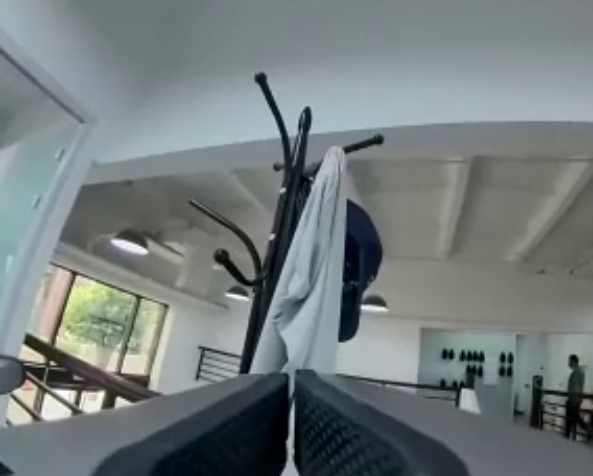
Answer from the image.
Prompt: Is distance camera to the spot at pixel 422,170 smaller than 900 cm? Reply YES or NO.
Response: YES.

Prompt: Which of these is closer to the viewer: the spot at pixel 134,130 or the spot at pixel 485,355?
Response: spot at pixel 134,130

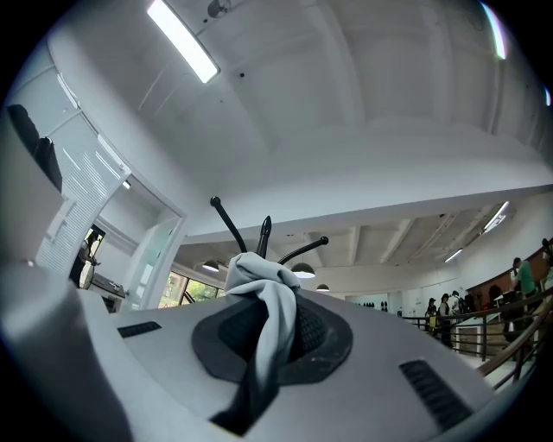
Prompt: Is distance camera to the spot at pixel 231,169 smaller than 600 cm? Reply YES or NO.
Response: YES.

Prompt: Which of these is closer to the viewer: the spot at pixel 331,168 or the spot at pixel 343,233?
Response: spot at pixel 331,168

